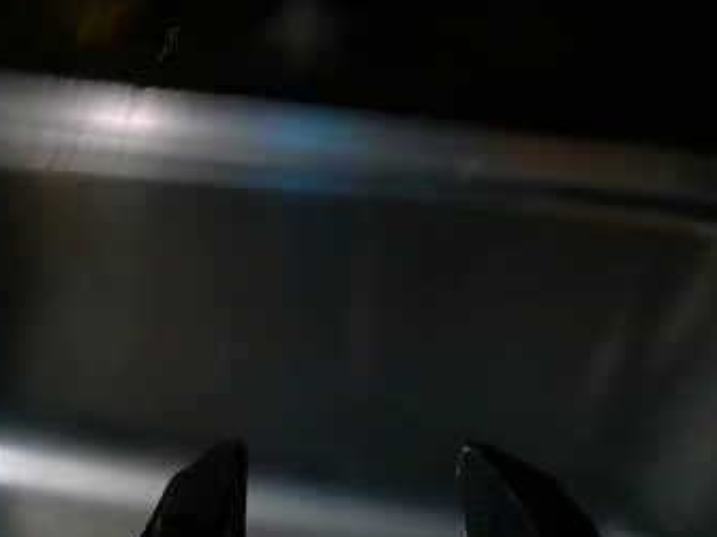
more distant of pixel (35,473) / pixel (88,155) = pixel (35,473)
pixel (656,399) or pixel (41,454) farther away = pixel (41,454)
camera-to-pixel (170,103) distance = 374 millimetres
